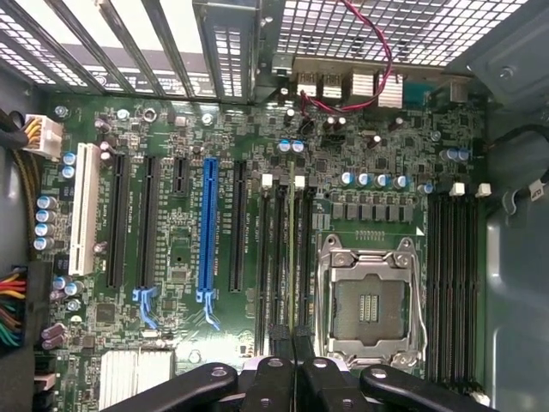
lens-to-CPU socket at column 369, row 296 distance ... 0.240 m
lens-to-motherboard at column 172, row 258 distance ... 0.233 m
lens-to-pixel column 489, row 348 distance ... 0.244 m
